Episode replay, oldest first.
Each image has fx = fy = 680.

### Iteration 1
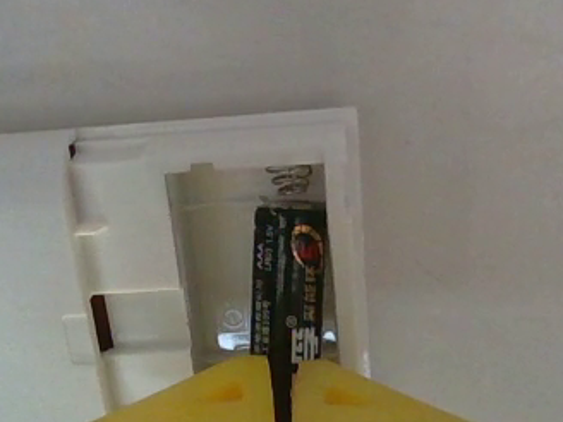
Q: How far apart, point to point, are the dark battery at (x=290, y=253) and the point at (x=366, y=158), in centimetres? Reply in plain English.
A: Approximately 1.8 cm.

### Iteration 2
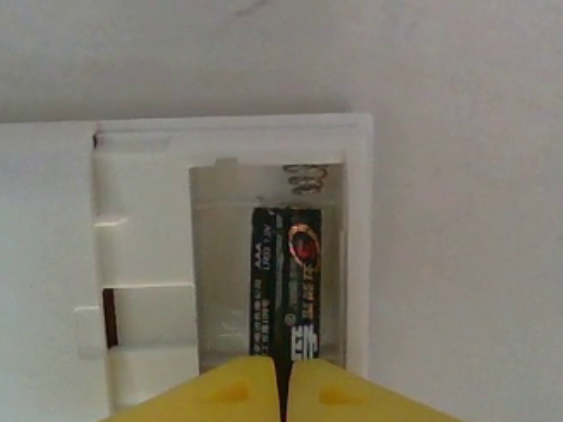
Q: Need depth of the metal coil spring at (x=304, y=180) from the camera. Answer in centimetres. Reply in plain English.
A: Roughly 9.9 cm.
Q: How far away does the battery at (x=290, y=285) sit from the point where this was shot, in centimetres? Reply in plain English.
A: Maybe 9.9 cm.
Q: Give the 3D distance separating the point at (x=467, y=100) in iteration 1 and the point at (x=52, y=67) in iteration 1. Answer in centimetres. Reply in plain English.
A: Approximately 6.1 cm.
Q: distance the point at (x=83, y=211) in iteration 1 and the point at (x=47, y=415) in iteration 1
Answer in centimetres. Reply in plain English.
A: Looks like 3.2 cm.
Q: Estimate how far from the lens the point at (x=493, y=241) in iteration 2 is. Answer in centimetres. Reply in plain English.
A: Roughly 11.2 cm.
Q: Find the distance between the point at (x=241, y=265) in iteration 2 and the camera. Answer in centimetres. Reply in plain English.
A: It's 10.3 cm away.
